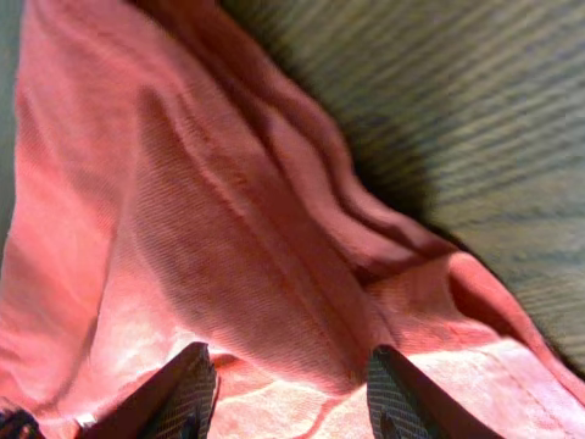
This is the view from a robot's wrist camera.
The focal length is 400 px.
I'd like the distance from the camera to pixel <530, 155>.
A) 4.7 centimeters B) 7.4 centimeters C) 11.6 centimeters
B)
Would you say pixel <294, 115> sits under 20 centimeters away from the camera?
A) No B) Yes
B)
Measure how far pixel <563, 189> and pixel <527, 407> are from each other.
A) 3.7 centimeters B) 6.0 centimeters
B)
